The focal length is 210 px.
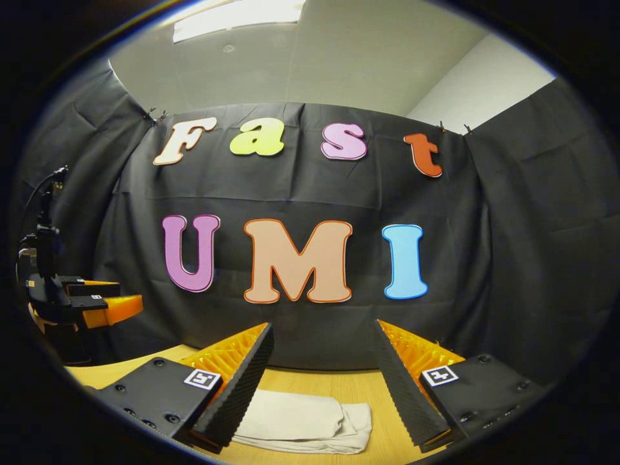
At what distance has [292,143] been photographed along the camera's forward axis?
760 millimetres

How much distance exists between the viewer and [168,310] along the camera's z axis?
0.631 m

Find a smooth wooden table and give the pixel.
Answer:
(378, 393)

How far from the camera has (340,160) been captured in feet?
2.498

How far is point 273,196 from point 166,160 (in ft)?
1.977

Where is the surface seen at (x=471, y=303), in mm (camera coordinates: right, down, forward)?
(618, 307, 572)

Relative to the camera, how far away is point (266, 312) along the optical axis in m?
0.635

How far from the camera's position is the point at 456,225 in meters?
0.670

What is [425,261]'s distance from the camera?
0.653 metres

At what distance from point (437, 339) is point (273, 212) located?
0.803 meters

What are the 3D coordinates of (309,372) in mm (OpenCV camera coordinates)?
(-10, 594, 605)

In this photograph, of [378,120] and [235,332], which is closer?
[235,332]

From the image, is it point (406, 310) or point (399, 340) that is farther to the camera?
point (406, 310)

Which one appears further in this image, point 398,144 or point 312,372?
point 398,144

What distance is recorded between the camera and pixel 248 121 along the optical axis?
78.9cm

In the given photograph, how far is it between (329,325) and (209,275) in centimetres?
45.3

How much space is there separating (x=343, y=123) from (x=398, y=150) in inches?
10.97

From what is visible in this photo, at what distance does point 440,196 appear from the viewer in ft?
2.397
